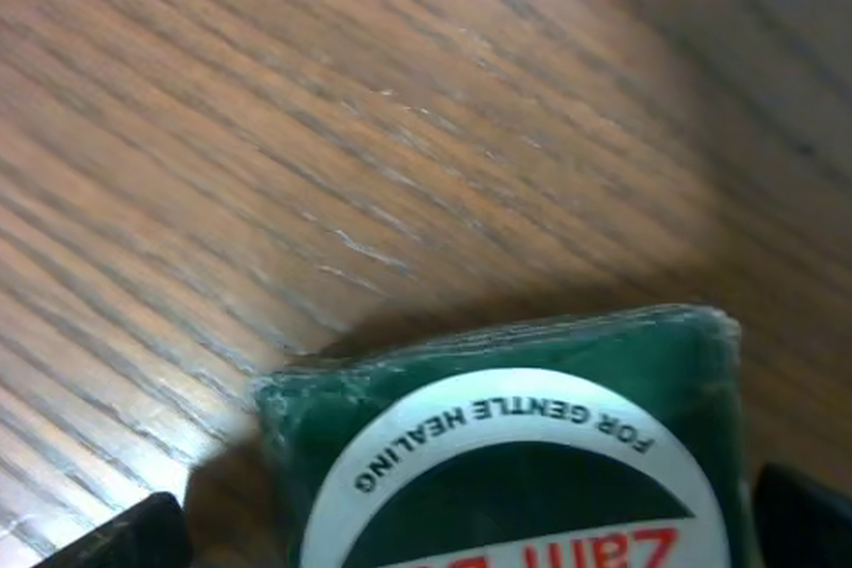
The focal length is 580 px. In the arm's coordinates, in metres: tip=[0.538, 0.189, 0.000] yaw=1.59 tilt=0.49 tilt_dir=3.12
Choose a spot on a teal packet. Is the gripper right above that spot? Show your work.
Teal packet: pixel (509, 456)
Where the gripper would land: (449, 532)
Gap right in the picture ≈ 0.007 m
Gap up in the picture ≈ 0.015 m
Picture right, in the arm's axes = (cos(yaw), sin(yaw)) = (cos(1.59), sin(1.59)) = (-0.019, 1.000)
Picture up, in the arm's axes = (-sin(yaw), cos(yaw)) = (-1.000, -0.019)
Move = gap right × picture right + gap up × picture up = 0.007 × (-0.019, 1.000) + 0.015 × (-1.000, -0.019) = (-0.015, 0.007) m
New position = tip + move = (0.538, 0.189) + (-0.015, 0.007) = (0.523, 0.196) m
Distance to move = √((-0.015)² + 0.007²) = 0.017 m
Lined up (within 0.02 m)? 0.017 < 0.02, so yes
